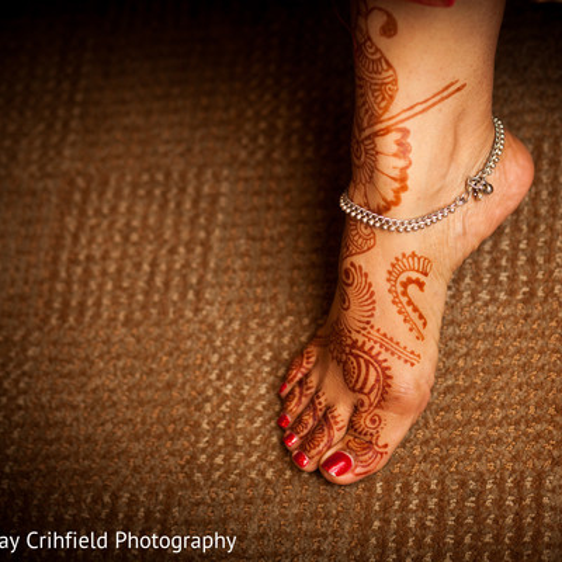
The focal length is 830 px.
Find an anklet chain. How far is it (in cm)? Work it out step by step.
Location: (443, 212)
Endpoints: (370, 225), (503, 149)
Size in the image = sqrt((503 - 370)**2 + (225 - 149)**2) = 153 px
True size ~ 9.0 cm
Depth = focal length * true size / size in the image = 830 * 9.0 / 153 = 48.8 cm
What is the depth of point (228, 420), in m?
0.540
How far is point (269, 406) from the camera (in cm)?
54.1
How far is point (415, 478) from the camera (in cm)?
51.6
